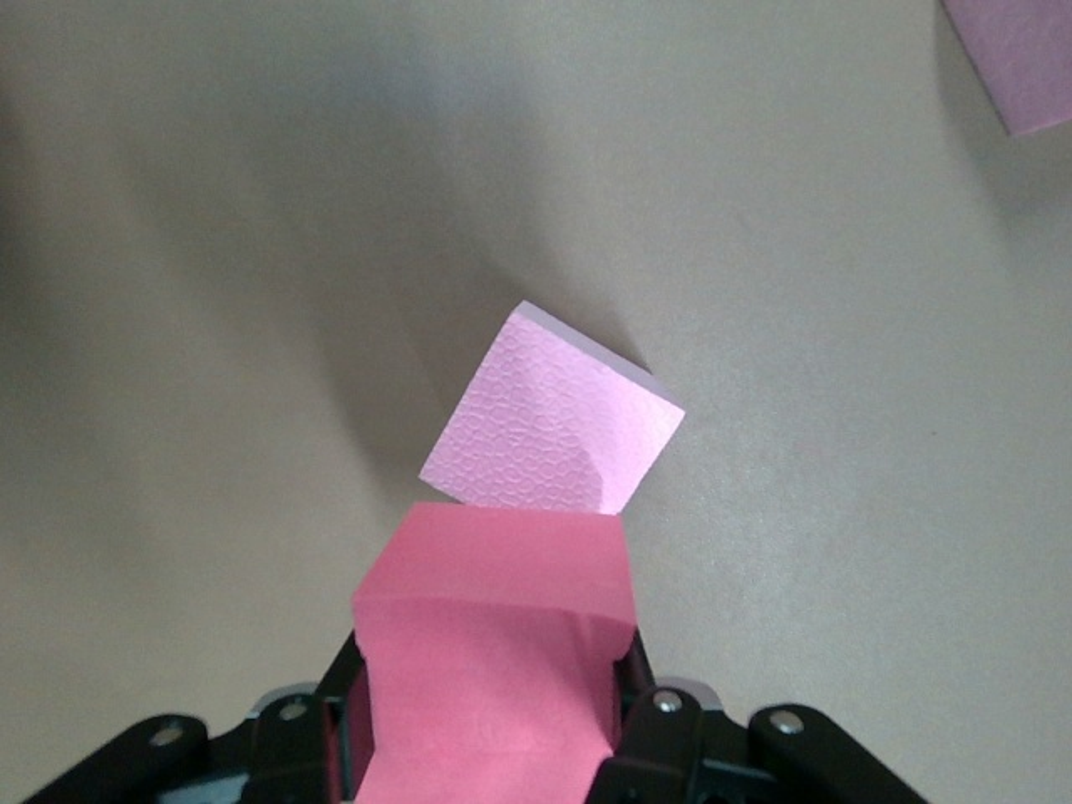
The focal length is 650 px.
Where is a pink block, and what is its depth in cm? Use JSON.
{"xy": [555, 432], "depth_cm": 19.2}
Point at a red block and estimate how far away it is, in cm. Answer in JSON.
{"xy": [493, 645], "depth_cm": 13.0}
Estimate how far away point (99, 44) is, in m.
0.233
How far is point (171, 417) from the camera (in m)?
0.262
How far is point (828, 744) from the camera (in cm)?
10.0
